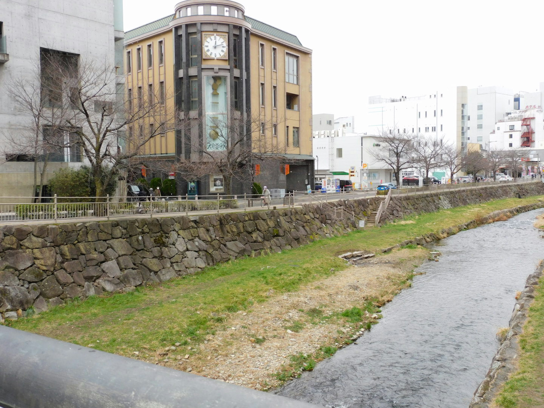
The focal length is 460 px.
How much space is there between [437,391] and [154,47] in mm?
42522

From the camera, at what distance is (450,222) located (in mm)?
40844

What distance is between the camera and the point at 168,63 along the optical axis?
43.8 metres

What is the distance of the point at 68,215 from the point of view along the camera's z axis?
1781 cm

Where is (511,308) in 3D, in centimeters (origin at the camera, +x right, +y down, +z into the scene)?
(873, 381, 1678)

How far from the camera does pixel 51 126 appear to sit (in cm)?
2244

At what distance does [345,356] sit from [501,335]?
16.0 ft

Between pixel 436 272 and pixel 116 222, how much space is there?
15648 mm

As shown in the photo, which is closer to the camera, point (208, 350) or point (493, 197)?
point (208, 350)

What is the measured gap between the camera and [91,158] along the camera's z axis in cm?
2108

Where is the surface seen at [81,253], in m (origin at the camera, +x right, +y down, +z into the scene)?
(-6.99, 1.82, 16.86)

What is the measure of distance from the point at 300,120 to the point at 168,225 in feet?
105

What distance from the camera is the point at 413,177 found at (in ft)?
255

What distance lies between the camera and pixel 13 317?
1391cm

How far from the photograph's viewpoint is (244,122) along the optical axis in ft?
125

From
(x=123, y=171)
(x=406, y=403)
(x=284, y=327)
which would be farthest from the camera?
(x=123, y=171)

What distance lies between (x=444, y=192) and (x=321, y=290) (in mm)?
39237

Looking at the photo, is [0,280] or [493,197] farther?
[493,197]

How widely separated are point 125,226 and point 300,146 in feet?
110

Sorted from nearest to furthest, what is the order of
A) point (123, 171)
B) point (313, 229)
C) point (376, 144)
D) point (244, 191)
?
1. point (123, 171)
2. point (313, 229)
3. point (244, 191)
4. point (376, 144)

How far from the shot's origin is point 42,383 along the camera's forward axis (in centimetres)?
238

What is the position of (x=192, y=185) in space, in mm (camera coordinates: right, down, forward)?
(-7478, -1787, 43438)

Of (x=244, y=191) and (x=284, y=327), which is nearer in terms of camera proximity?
(x=284, y=327)
